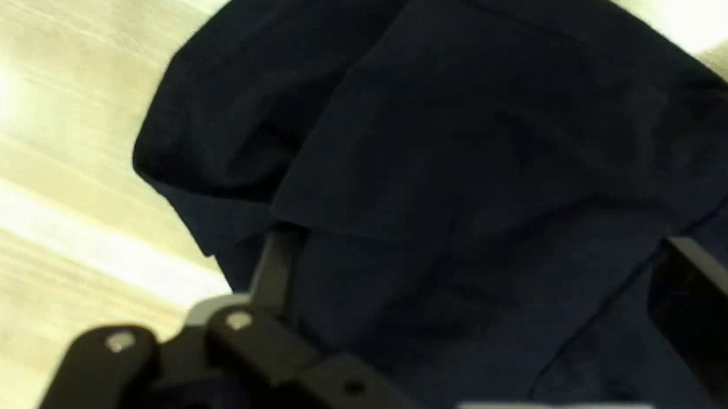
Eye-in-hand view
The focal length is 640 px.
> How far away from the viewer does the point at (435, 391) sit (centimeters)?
23.9 centimeters.
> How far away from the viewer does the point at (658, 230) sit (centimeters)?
22.3 centimeters.
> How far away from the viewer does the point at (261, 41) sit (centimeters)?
21.8 centimeters.
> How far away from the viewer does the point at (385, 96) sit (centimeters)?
20.8 centimeters.
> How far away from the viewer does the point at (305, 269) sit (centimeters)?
23.8 centimeters.
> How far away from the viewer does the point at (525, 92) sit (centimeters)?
21.0 centimeters.
